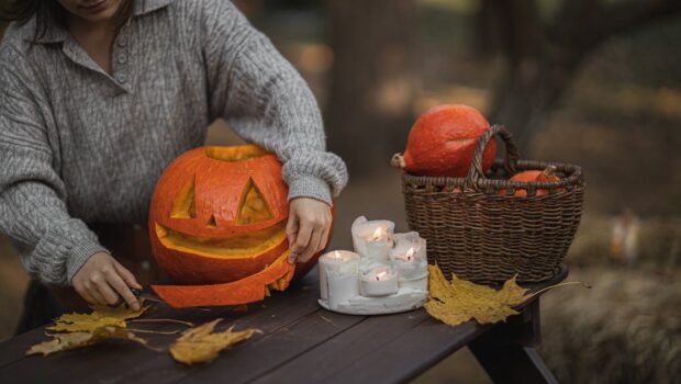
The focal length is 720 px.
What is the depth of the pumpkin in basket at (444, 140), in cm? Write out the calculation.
Endpoints: (394, 155), (496, 155)
True span ≈ 24.8 cm
Span in pixels = 496 - 394 = 102 px
Depth = focal length * true span / span in pixels = 720 * 24.8 / 102 = 175.1 cm
